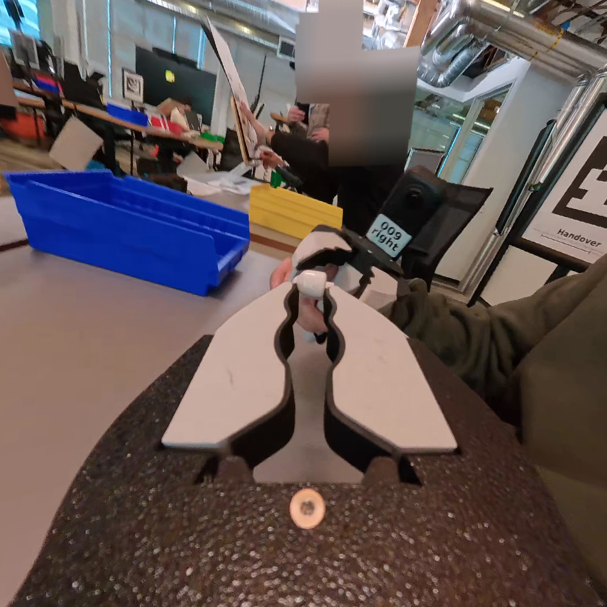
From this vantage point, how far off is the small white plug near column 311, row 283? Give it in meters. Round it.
0.13 m.
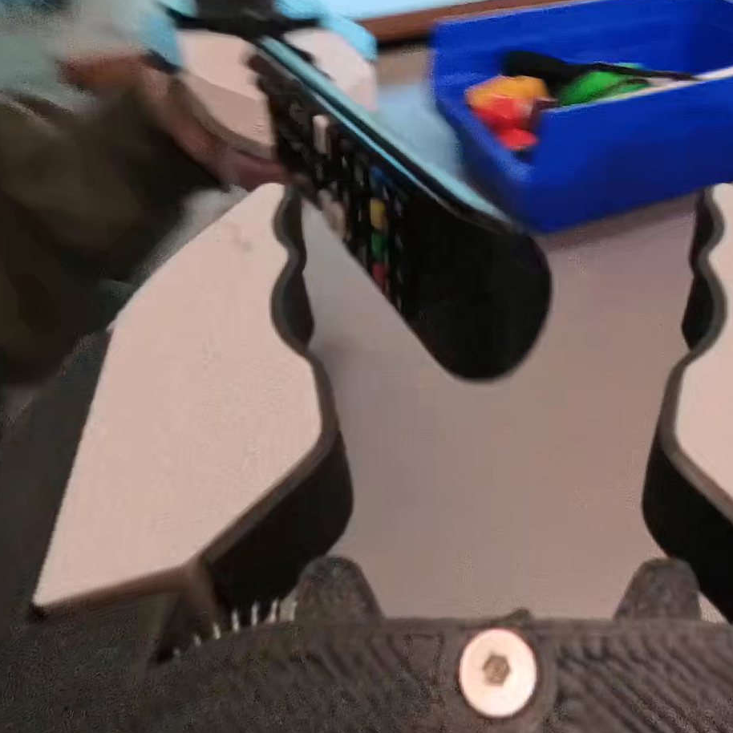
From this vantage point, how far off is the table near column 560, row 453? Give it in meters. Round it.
0.32 m.
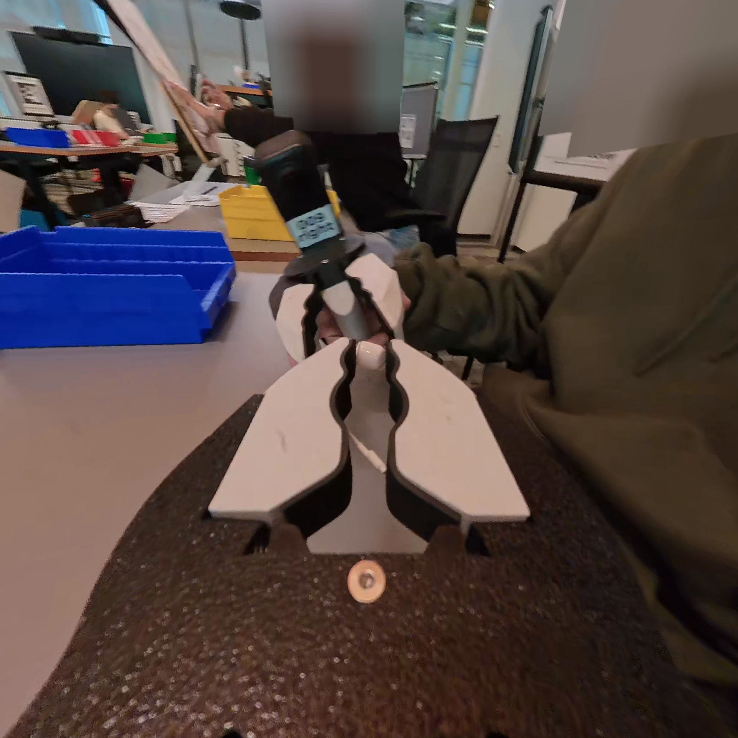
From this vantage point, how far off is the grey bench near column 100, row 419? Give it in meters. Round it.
0.31 m.
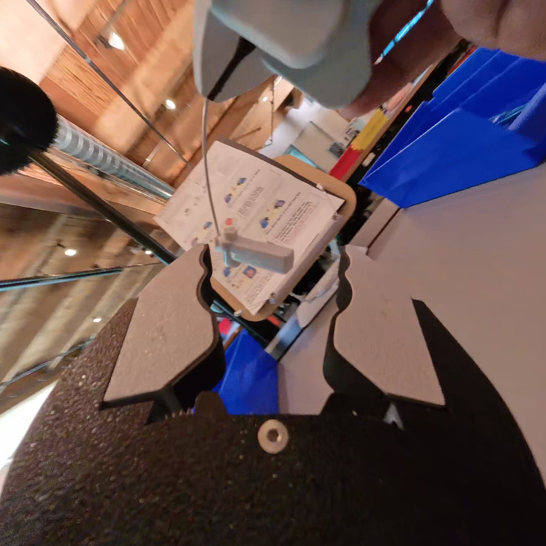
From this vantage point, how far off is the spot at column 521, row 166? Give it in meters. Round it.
0.25 m.
